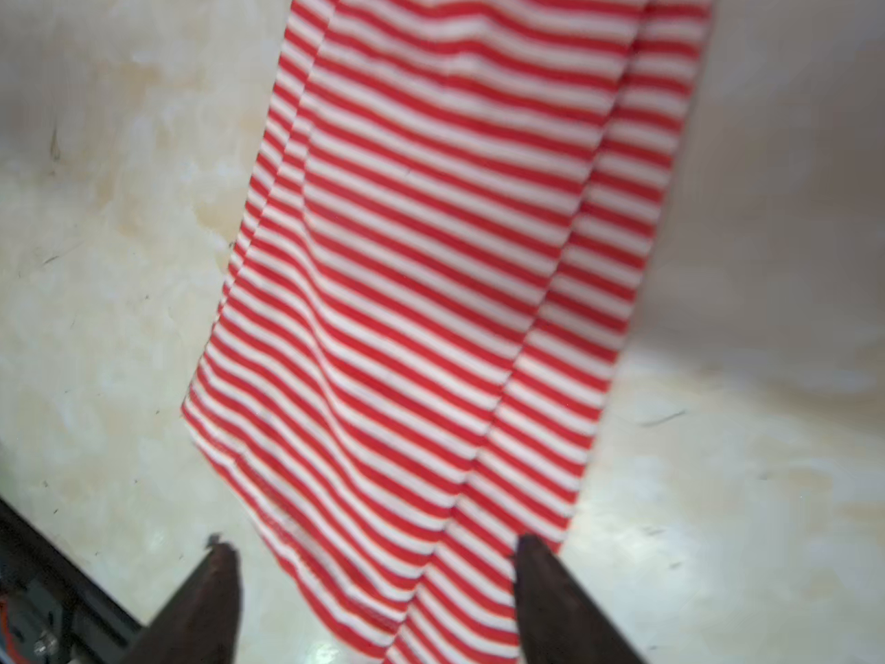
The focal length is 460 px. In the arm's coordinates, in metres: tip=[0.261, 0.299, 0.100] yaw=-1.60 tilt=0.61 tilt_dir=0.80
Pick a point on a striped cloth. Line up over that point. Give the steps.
Striped cloth: pixel (496, 40)
Spot straight below the gripper: (492, 436)
Error right in the image ≈ 0.001 m
Error up in the image ≈ 0.132 m
Image right, in the arm's axes = (cos(yaw), sin(yaw)) = (cos(-1.60), sin(-1.60)) = (-0.029, -1.000)
Image up, in the arm's axes = (-sin(yaw), cos(yaw)) = (1.000, -0.029)
Move = error right × image right + error up × image up = 0.001 × (-0.029, -1.000) + 0.132 × (1.000, -0.029) = (0.132, -0.005) m
New position = tip + move = (0.261, 0.299) + (0.132, -0.005) = (0.393, 0.294) m
Length of the move = √(0.132² + (-0.005)²) = 0.132 m
Lined up to begin with (within 0.02 m)? 0.132 ≥ 0.02, so no
